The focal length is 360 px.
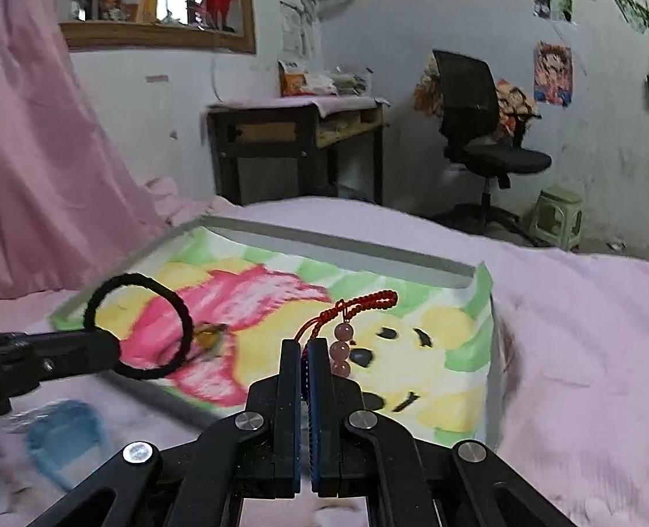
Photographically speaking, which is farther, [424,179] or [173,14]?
[424,179]

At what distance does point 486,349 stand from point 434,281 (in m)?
0.123

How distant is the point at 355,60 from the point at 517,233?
1370 mm

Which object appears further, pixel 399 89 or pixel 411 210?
pixel 411 210

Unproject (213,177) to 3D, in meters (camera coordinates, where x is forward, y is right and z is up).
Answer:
(1.181, -0.385, 0.304)

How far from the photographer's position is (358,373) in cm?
26.4

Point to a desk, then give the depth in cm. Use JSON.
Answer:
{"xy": [293, 146], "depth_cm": 105.4}

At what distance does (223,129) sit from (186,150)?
152mm

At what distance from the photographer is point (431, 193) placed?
2.111 metres

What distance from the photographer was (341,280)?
14.91 inches

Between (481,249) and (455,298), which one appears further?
(481,249)

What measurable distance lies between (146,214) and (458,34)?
191.5cm

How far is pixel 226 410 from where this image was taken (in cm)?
22.0

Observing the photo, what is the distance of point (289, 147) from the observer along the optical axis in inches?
41.70

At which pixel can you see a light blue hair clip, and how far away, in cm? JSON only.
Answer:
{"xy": [64, 438], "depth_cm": 14.5}

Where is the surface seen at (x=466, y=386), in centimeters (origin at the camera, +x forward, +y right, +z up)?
(24.9, 11.1, -9.4)

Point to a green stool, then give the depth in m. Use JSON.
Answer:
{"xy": [556, 215], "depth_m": 1.641}

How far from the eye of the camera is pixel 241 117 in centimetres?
105.2

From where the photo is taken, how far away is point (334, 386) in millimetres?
98

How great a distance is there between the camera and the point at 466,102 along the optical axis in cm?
153.5

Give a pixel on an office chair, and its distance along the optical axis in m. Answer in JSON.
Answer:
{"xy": [469, 95], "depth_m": 1.546}
